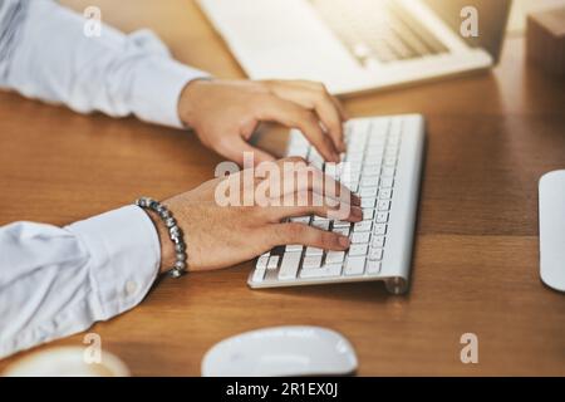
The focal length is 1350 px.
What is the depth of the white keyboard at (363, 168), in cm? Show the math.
Endpoints: (395, 115), (395, 294)
True span: about 15.0 cm
Span in the image = 294 - 115 = 179 px
Distance = focal length * true span / span in the image = 1350 * 15.0 / 179 = 113.1 cm
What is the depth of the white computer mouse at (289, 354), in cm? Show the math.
Endpoints: (202, 358), (357, 358)
True span: about 11.6 cm
Span in the image = 357 - 202 = 155 px
Distance = focal length * true span / span in the image = 1350 * 11.6 / 155 = 101.0 cm
